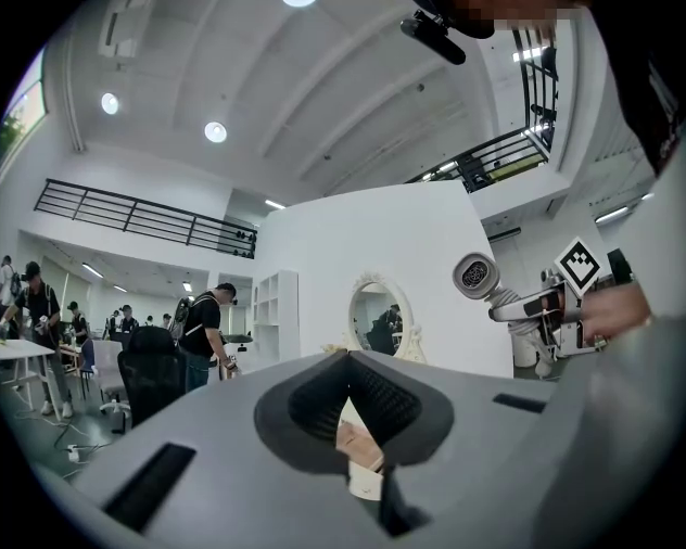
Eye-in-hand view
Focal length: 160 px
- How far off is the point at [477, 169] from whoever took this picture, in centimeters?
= 208
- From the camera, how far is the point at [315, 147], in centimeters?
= 409
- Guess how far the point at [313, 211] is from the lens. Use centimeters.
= 205
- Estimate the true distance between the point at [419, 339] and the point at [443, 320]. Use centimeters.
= 18
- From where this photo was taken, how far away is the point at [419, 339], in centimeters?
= 91
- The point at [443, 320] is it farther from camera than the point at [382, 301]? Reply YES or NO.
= NO.
